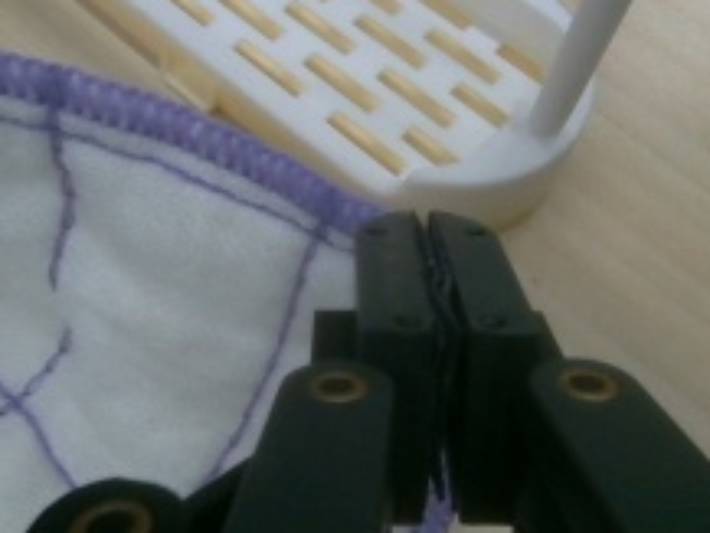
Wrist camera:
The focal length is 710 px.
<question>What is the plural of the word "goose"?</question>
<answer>Geese</answer>
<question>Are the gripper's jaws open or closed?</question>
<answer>Closed or nearly closed</answer>
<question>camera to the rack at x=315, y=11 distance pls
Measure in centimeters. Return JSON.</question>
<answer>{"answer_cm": 17.8}</answer>
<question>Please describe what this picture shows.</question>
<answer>A black gripper reaches over the edge of a pale cloth with purple stitching, next to a white slotted plastic object on a light wooden surface.</answer>
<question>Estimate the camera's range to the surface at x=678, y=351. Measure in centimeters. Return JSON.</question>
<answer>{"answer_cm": 15.8}</answer>
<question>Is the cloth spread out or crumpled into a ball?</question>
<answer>The part of the cloth in view is spread out.</answer>
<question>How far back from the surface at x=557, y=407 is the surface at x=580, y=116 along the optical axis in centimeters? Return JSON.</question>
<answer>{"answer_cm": 8.3}</answer>
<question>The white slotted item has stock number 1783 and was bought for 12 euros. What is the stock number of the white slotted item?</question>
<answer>1783</answer>
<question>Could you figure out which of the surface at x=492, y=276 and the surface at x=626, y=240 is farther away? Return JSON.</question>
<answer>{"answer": "surface at x=626, y=240"}</answer>
